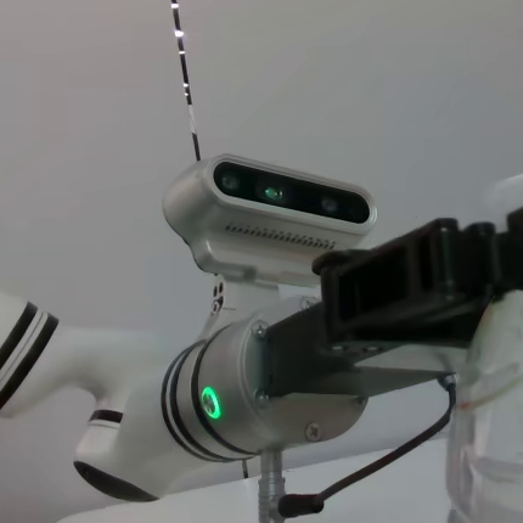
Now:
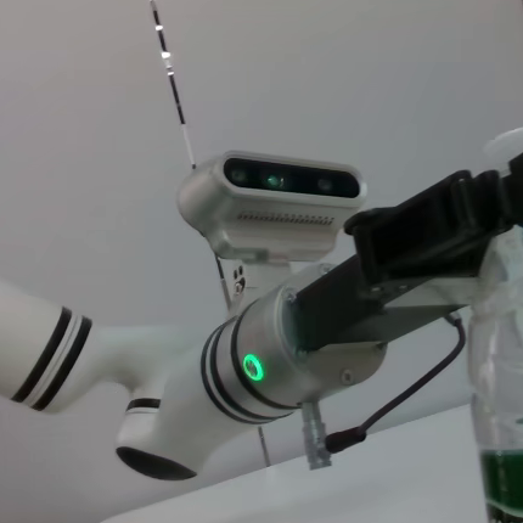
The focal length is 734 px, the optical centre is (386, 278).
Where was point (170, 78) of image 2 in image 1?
[181, 57]
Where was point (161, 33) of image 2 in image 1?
[176, 11]
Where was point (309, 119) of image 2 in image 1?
[322, 119]
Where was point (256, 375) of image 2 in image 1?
[213, 412]
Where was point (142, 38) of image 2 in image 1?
[155, 18]
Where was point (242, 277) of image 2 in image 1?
[221, 296]
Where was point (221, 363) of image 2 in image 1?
[181, 390]
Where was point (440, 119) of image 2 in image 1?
[461, 132]
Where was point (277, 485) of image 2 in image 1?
[250, 501]
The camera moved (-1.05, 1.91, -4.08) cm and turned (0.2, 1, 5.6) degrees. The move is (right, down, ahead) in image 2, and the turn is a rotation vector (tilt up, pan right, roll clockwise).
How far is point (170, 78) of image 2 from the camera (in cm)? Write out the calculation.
Same point in image 1: (181, 57)
Lens distortion: small
Without the rotation = (181, 57) rotated by (-0.2, -1, -5.6) degrees = (147, 80)
Disparity in x = 147 - 170 = -23 px
Pixels from centre = 147 - 386 = -239 px
Depth = (focal length * move right - pixels from centre * move ahead) / disparity = (734 * (-1.05) - (-239) * (-4.08)) / (-23) = (-770.7 - 975.12) / (-23) = -1745.82 / (-23) = 75.9 cm
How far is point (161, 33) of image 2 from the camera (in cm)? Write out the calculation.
Same point in image 1: (176, 11)
Lens distortion: small
Without the rotation = (176, 11) rotated by (-0.2, -1, -5.6) degrees = (137, 35)
Disparity in x = 137 - 161 = -24 px
Pixels from centre = 137 - 386 = -249 px
Depth = (focal length * move right - pixels from centre * move ahead) / disparity = (734 * (-1.05) - (-249) * (-4.08)) / (-24) = (-770.7 - 1015.92) / (-24) = -1786.62 / (-24) = 74.4 cm
